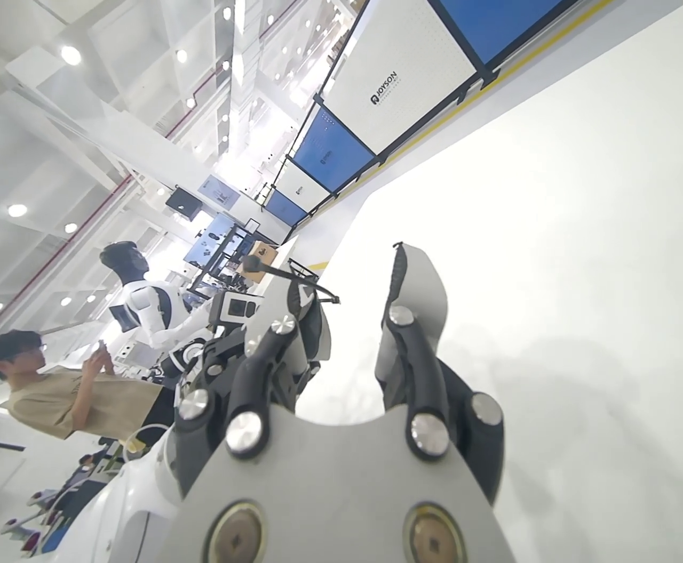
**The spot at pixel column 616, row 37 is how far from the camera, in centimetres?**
105.5 centimetres

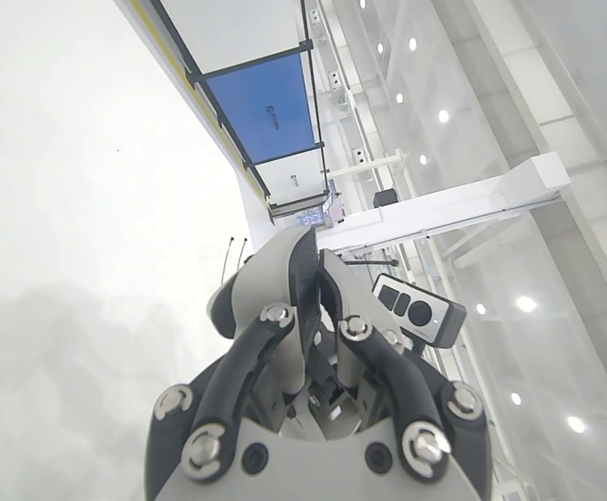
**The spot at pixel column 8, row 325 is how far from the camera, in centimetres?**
16.0 centimetres

